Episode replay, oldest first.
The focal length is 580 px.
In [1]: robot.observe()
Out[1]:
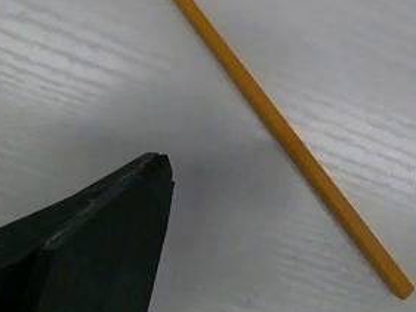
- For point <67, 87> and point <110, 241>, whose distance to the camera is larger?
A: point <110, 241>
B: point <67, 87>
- B: point <67, 87>
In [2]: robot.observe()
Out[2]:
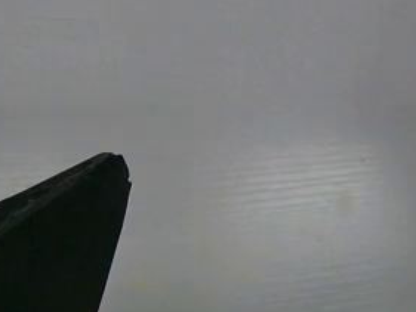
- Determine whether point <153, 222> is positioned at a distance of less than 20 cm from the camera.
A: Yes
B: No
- B: No
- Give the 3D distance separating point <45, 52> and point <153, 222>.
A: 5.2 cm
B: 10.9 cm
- B: 10.9 cm
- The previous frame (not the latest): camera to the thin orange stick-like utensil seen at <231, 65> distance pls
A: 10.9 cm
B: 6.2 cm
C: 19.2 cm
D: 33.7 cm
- C: 19.2 cm
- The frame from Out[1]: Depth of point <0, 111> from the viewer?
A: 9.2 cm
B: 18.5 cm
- B: 18.5 cm
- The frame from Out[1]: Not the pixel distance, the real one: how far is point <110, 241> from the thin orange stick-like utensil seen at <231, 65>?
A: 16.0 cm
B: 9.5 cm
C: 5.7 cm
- B: 9.5 cm
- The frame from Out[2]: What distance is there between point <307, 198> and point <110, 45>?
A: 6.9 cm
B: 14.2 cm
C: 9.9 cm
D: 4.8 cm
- B: 14.2 cm
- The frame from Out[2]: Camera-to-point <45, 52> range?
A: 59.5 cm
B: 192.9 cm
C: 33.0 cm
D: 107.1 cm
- C: 33.0 cm
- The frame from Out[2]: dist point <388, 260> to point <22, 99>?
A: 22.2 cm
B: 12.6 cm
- A: 22.2 cm
